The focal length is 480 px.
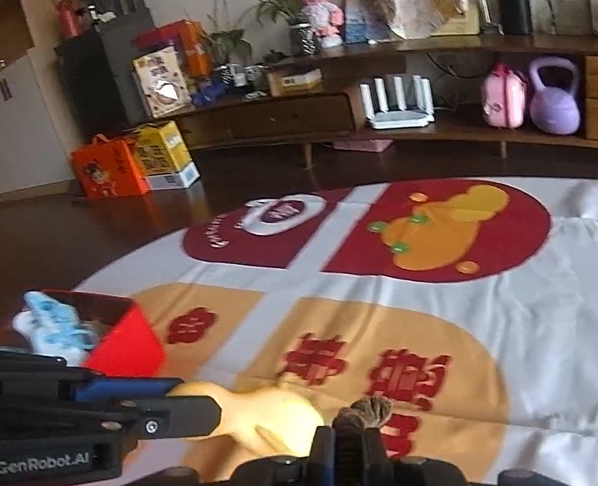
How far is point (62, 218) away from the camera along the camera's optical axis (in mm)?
2516

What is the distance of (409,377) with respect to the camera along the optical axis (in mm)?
338

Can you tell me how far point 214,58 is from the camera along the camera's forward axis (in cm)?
230.7

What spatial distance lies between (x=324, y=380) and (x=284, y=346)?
0.059m

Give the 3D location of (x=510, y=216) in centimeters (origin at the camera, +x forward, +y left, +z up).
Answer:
(49.0, -22.6, 3.4)

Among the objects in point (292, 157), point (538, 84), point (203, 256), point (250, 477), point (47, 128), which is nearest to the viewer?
point (250, 477)

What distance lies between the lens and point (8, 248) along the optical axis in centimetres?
247.1

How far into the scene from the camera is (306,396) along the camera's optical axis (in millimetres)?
342

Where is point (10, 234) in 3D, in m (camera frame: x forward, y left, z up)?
(2.697, 1.833, 0.127)

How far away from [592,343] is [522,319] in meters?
0.061

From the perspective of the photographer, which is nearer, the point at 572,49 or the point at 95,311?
the point at 95,311

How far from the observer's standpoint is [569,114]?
1.389 meters

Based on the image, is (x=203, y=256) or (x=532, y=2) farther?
(x=532, y=2)

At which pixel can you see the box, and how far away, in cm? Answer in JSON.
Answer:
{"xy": [125, 336], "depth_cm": 38.8}

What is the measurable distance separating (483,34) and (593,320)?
1621 mm

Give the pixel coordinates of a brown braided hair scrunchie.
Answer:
[354, 421]

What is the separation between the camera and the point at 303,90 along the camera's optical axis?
1.889m

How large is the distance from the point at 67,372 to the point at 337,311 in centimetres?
26.5

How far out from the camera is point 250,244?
57.3 centimetres
